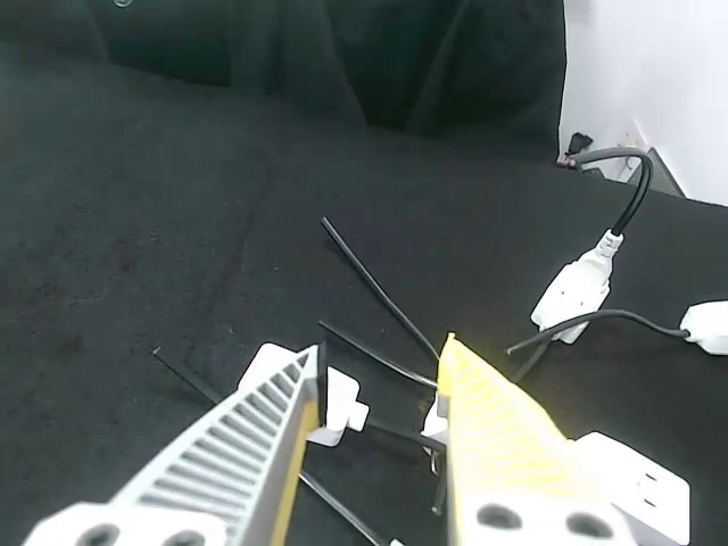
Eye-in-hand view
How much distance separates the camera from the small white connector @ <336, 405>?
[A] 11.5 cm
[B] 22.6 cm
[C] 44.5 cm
[B]
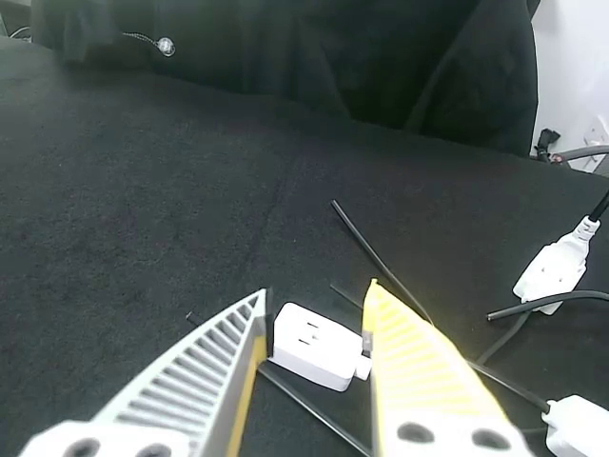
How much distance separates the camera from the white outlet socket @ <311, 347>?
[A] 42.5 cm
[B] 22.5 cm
[B]
